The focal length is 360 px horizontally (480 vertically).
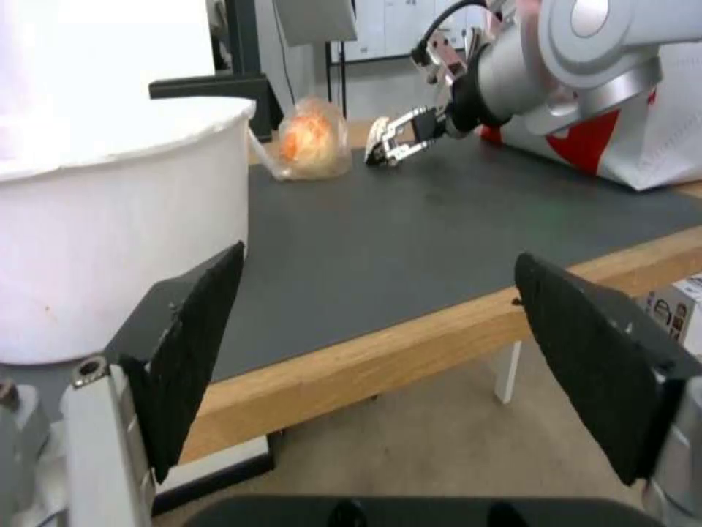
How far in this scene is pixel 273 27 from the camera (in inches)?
113.01

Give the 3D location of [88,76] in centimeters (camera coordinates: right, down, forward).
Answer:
(-49.6, -26.4, 67.1)

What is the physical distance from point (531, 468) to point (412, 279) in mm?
1047

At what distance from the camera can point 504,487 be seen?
1.018 m

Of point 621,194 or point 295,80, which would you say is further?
point 295,80

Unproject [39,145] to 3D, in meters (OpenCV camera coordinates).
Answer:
(-0.266, -0.075, 0.303)

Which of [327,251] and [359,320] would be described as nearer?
[359,320]

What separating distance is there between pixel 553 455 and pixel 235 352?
1.195 m

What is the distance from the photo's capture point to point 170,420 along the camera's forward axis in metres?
0.084

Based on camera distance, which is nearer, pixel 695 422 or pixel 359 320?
pixel 695 422

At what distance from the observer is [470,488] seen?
1.017 m

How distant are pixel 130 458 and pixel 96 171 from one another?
0.142m

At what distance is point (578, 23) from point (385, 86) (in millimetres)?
3426

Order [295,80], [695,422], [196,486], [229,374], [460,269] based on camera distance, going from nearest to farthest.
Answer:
[695,422], [229,374], [460,269], [196,486], [295,80]

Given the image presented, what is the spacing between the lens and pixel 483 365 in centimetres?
138.0

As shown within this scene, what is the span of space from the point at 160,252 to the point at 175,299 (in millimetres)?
126

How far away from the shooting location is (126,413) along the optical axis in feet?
0.234

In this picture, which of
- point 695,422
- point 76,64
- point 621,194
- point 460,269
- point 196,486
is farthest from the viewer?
point 196,486

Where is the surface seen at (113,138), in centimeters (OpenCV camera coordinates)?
(-22.3, -8.8, 33.4)

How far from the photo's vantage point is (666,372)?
2.82 inches

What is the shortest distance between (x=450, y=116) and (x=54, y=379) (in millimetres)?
415

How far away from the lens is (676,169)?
0.363m

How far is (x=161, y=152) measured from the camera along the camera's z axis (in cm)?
18.1
